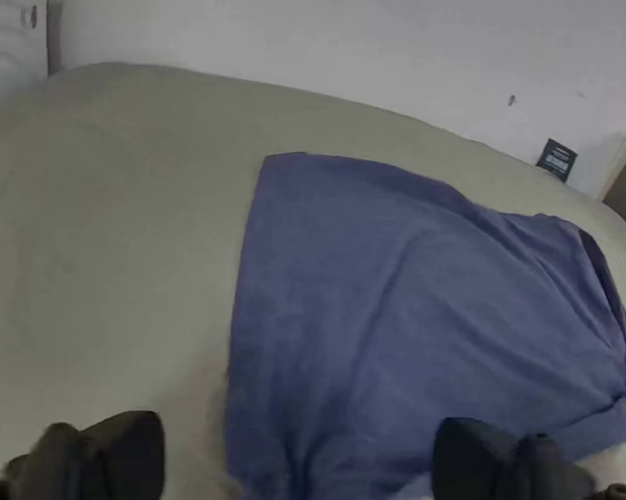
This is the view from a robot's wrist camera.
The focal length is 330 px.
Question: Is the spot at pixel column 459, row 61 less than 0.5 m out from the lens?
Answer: No

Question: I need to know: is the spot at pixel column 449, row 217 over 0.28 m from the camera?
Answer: Yes

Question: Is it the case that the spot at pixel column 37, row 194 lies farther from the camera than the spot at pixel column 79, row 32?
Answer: No

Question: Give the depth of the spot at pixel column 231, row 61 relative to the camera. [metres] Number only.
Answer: 0.940

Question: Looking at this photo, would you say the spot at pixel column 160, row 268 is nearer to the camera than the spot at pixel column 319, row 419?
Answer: No

